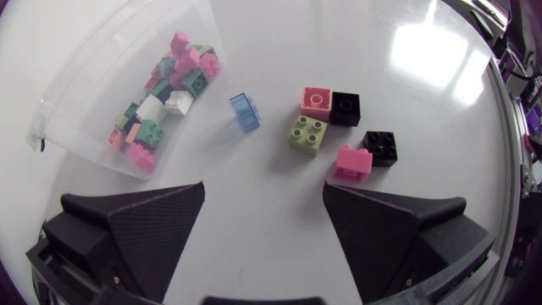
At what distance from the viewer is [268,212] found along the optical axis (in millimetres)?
178

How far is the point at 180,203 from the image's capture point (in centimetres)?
7.6

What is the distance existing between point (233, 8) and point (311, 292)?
58.1cm

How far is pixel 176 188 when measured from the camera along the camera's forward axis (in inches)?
3.07

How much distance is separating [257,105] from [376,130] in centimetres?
15.0

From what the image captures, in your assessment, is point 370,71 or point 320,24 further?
point 320,24

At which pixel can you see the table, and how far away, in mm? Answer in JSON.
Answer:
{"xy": [254, 238], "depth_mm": 168}

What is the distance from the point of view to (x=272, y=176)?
0.639ft

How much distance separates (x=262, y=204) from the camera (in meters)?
0.183

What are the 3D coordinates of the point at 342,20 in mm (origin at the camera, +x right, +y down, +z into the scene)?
(156, -230, 303)

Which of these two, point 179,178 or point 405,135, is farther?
point 179,178

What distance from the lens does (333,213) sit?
0.092 m

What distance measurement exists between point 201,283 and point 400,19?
575mm

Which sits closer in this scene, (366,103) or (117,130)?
(117,130)

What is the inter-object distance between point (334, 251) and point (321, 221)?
0.033m

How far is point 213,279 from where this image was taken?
0.153m

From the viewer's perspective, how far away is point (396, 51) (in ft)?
0.788

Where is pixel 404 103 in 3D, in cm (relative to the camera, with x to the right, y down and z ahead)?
(18.2, -4.4, 19.6)
